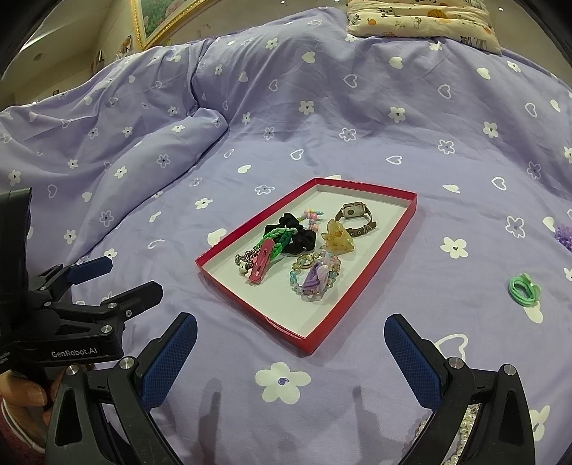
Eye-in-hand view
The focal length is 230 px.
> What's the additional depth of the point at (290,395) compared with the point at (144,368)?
About 8.2 cm.
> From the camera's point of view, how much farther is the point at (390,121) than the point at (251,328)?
About 24.9 cm.
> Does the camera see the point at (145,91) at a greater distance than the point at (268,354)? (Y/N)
Y.
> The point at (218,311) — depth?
About 24.3 cm.
